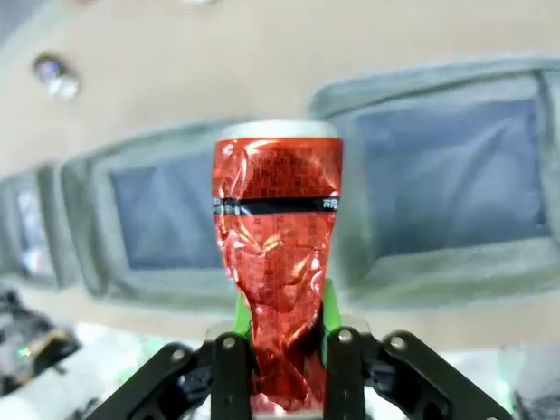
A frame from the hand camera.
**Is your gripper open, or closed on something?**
Closed on something

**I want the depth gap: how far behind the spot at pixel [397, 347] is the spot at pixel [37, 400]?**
0.338 m

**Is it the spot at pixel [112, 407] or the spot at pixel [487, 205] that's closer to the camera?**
the spot at pixel [112, 407]

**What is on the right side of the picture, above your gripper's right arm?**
It is a grey fabric-like bin with a blue inside.

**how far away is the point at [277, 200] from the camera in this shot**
0.109 m

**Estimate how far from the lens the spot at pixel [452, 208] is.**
0.325 m

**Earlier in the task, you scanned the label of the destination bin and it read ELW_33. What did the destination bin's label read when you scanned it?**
ELW_33

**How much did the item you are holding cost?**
I can't tell its price from the photo.

